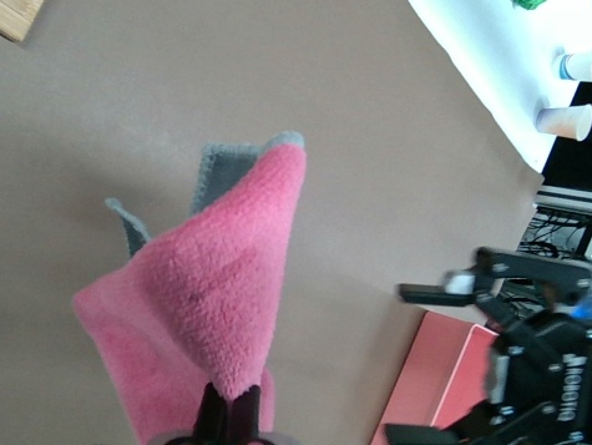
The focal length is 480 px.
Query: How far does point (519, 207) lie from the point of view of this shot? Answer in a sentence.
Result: The z-distance from the camera to point (519, 207) is 114.7 cm.
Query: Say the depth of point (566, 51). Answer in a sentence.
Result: Measured from the camera, point (566, 51) is 112.8 cm away.
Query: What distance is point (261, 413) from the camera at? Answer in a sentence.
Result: Judging by eye, point (261, 413) is 16.0 cm from the camera.
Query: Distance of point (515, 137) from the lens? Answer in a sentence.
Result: Judging by eye, point (515, 137) is 106.0 cm from the camera.
